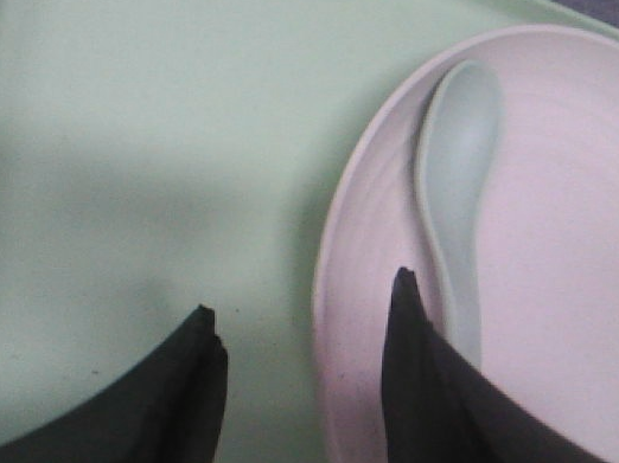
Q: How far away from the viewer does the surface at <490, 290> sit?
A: around 20.3 centimeters
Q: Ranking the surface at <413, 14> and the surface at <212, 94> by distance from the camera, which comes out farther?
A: the surface at <413, 14>
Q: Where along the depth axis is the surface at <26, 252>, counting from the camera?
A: around 15.1 centimeters
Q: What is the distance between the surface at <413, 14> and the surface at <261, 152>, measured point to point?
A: around 8.4 centimeters
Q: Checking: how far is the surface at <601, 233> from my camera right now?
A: around 23.1 centimeters
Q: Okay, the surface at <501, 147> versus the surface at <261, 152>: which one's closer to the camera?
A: the surface at <261, 152>
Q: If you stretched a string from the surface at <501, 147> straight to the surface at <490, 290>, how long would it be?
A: around 5.5 centimeters
